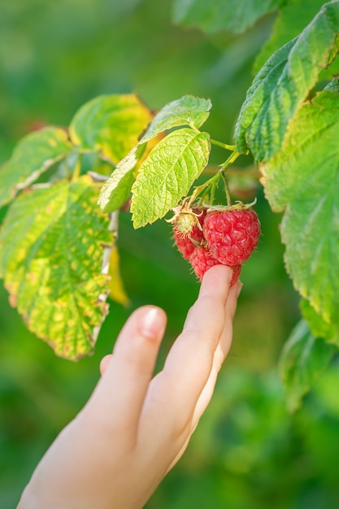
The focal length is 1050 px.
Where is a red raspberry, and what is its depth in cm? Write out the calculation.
Position in the image: (232, 234)
Endpoints: (217, 259), (247, 210)
Size in the image = sqrt((247 - 217)^2 + (259 - 210)^2) = 57 px
Real size: about 2.0 cm
Distance = focal length * real size / size in the image = 1050 * 2.0 / 57 = 36.8 cm
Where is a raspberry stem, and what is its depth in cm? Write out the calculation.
Position in the image: (215, 182)
Endpoints: (189, 206), (239, 152)
Size in the image = sqrt((239 - 189)^2 + (206 - 152)^2) = 74 px
Real size: about 2.5 cm
Distance = focal length * real size / size in the image = 1050 * 2.5 / 74 = 35.5 cm
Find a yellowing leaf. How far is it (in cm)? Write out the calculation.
Position in the image: (110, 125)
Endpoints: (71, 137), (150, 113)
Size in the image = sqrt((150 - 71)^2 + (137 - 113)^2) = 83 px
Real size: about 3.7 cm
Distance = focal length * real size / size in the image = 1050 * 3.7 / 83 = 46.8 cm
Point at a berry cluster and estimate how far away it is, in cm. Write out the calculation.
Position in the image: (216, 237)
Endpoints: (175, 239), (259, 234)
Size in the image = sqrt((259 - 175)^2 + (239 - 234)^2) = 84 px
Real size: about 2.9 cm
Distance = focal length * real size / size in the image = 1050 * 2.9 / 84 = 36.2 cm
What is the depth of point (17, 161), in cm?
46.8
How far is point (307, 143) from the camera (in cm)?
34.3
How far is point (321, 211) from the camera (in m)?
0.336
